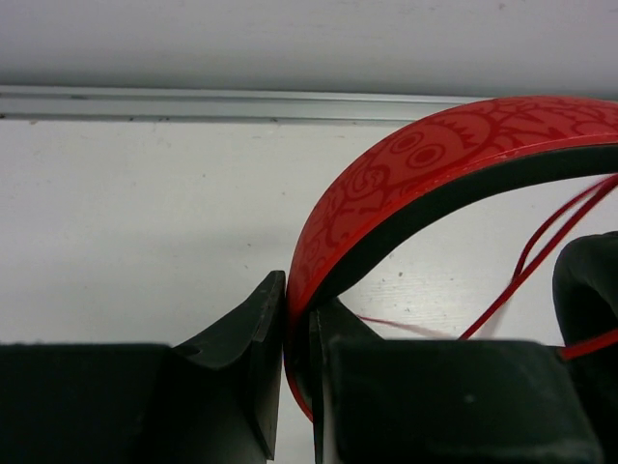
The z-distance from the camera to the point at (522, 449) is 0.028 m.
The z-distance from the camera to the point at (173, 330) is 0.449 m.
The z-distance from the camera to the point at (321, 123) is 0.520 m.
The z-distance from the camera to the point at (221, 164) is 0.491 m.
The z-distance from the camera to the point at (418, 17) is 0.428 m.
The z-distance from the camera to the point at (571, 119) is 0.082 m.
